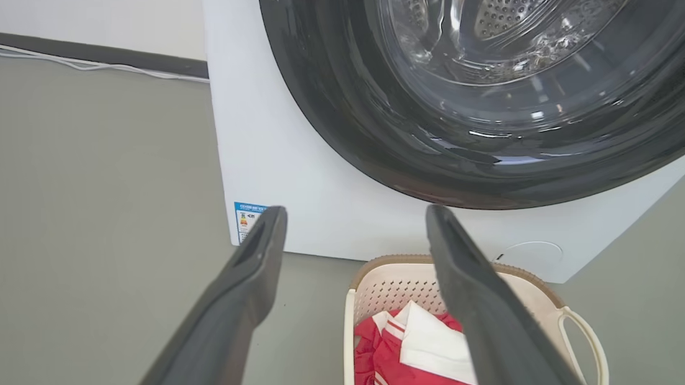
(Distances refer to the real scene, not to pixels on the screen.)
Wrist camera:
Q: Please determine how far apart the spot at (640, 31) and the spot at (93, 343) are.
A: roughly 74.6cm
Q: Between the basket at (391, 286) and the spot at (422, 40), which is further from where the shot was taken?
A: the basket at (391, 286)
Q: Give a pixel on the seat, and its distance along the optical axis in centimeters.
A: no seat in view
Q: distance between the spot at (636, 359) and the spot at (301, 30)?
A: roughly 72.0cm
